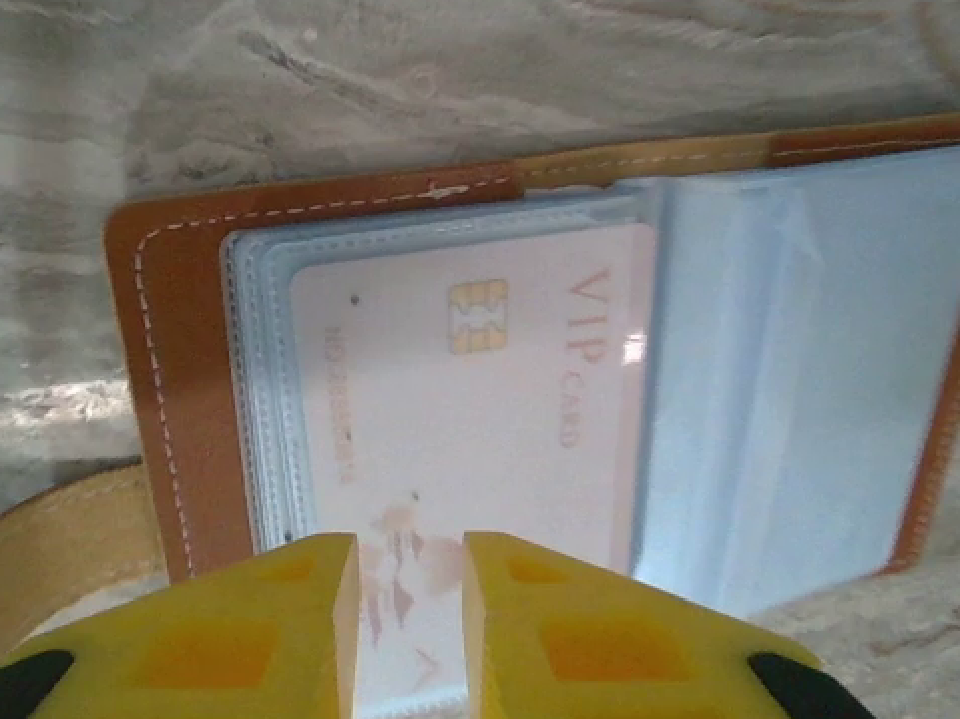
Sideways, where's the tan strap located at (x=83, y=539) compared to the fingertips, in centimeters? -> 5.0 cm to the left, more or less.
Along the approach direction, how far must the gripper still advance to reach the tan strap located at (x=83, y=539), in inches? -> Still 0.8 in.
